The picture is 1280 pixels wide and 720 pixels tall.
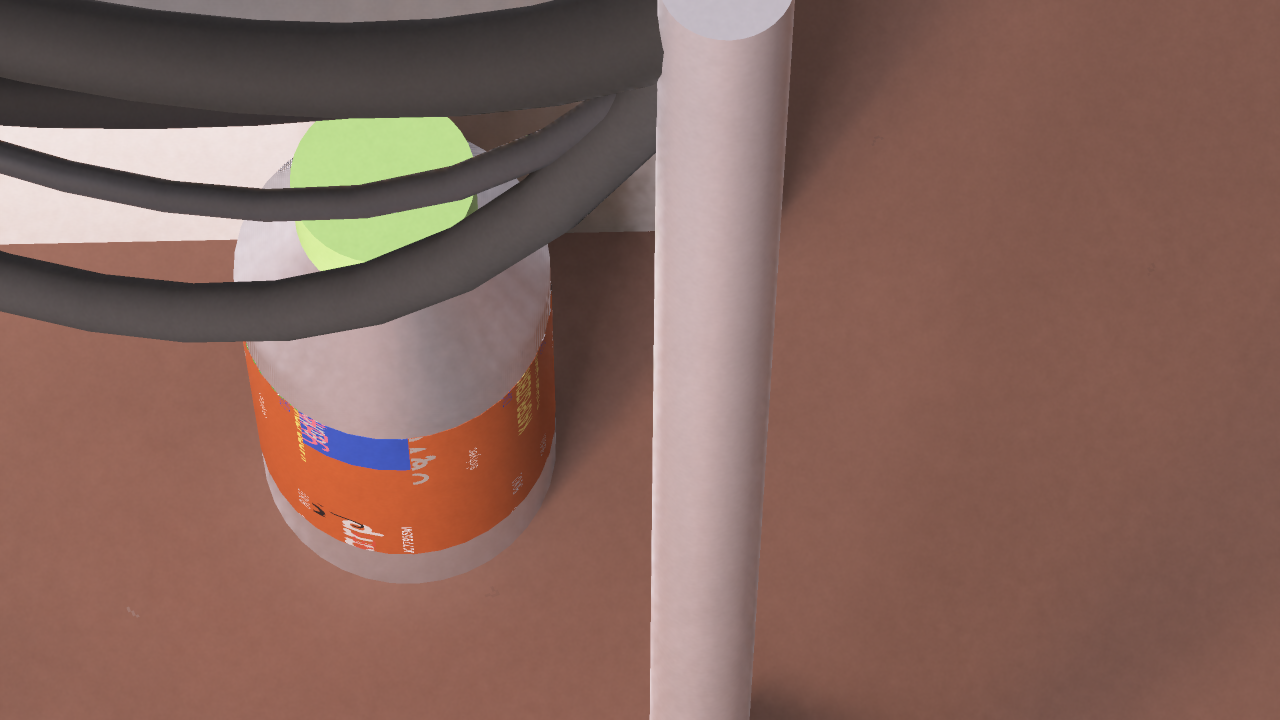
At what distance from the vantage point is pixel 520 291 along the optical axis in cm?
88.7

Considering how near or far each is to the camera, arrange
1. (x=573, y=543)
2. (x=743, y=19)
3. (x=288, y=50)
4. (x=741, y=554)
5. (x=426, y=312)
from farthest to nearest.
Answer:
(x=573, y=543) → (x=426, y=312) → (x=741, y=554) → (x=288, y=50) → (x=743, y=19)

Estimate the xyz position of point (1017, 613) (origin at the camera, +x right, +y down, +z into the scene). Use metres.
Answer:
(0.067, 0.045, 0.957)

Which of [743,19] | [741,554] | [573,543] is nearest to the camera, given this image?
[743,19]

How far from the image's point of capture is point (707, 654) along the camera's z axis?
0.675 m

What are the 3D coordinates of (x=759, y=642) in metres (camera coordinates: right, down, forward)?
(0.021, 0.050, 0.955)

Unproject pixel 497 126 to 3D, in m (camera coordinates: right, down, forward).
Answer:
(-0.025, -0.041, 0.943)

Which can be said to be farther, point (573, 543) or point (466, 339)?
point (573, 543)

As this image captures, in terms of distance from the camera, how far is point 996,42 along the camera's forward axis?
100.1 cm

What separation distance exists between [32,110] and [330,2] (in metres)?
0.376

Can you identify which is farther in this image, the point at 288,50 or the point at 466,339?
the point at 466,339

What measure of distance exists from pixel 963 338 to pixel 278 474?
0.130 metres

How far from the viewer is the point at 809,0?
1005mm

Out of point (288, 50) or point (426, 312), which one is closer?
point (288, 50)

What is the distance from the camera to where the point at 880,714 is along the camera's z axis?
0.950m

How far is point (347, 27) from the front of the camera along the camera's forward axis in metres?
0.578

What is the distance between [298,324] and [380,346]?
0.229 m

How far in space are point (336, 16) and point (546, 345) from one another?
117mm

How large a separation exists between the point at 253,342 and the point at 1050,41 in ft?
0.616

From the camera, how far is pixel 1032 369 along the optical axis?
97.6cm

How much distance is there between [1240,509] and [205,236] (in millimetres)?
195

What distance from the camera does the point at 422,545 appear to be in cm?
94.2

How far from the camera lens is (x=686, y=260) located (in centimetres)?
56.5
